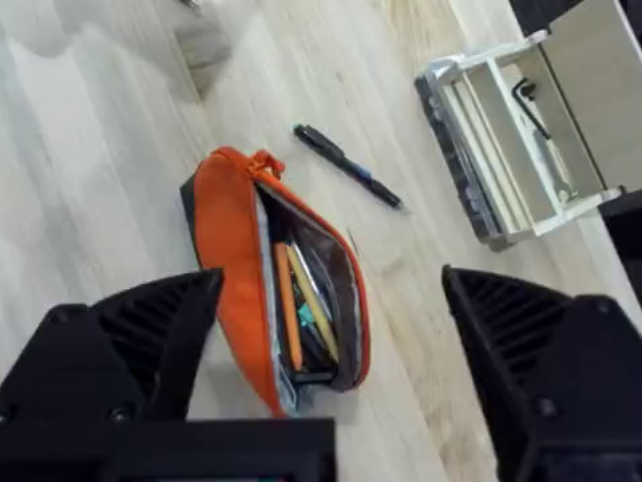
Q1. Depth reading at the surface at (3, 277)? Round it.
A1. 39 centimeters from the camera.

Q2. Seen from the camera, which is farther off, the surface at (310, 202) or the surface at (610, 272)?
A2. the surface at (610, 272)

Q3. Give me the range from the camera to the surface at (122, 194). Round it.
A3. The surface at (122, 194) sits about 42 centimeters away.

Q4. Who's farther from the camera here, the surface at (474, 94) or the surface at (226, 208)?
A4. The surface at (474, 94) lies farther out.

